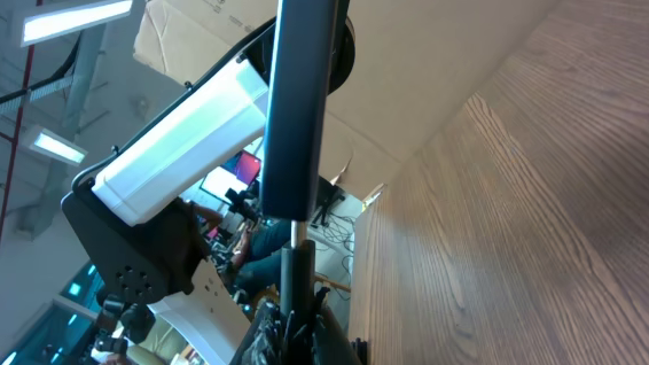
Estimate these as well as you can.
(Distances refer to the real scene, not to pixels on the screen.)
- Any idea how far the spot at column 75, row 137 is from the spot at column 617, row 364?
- The 3D distance between the spot at column 75, row 137 and the spot at column 617, row 364 comes to 192.0 inches.
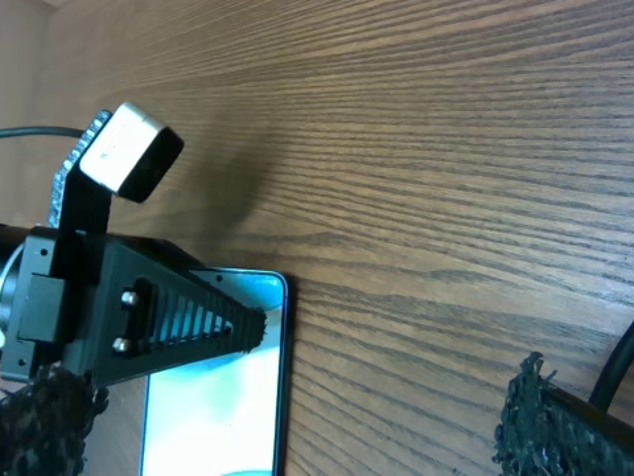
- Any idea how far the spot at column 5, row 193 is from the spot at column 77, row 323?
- The 3D distance between the spot at column 5, row 193 and the spot at column 77, row 323 comes to 32.6 inches.
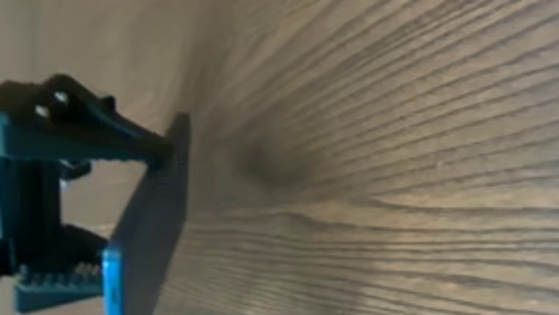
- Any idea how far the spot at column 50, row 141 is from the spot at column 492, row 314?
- The 3D distance between the spot at column 50, row 141 and the spot at column 492, row 314 comes to 8.4 inches.
